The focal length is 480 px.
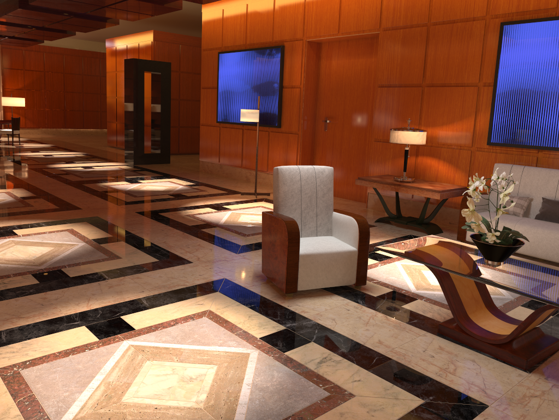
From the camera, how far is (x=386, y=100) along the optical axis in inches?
279

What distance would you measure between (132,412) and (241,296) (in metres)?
1.54

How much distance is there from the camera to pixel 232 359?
9.14ft

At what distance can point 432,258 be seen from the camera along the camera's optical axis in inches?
128

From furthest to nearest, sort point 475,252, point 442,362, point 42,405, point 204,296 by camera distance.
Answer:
point 204,296 → point 475,252 → point 442,362 → point 42,405

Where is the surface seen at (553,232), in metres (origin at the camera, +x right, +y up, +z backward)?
(2.75, -0.42, -4.85)

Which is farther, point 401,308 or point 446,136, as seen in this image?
point 446,136

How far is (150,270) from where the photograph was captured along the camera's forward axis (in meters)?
4.21

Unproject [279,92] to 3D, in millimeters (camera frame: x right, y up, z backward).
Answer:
(-5, 1761, -8715)

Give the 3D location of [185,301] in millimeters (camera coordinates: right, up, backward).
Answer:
(-694, -821, -3584)

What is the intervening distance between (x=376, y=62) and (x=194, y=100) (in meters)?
8.25

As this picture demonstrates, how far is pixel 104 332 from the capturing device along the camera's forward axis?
9.98ft

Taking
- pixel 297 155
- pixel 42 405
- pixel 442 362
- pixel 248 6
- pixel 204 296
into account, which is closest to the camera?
pixel 42 405

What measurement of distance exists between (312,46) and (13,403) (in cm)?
722

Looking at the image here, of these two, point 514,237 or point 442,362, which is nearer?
point 442,362

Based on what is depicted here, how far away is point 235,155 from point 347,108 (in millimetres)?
2821

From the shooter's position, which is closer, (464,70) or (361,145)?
(464,70)

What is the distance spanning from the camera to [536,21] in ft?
17.8

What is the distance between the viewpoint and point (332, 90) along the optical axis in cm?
834

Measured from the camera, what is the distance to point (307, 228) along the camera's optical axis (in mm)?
4132

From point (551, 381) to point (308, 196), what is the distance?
2166 mm

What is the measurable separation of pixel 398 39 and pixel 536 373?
518cm

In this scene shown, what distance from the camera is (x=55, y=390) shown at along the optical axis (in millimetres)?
2408
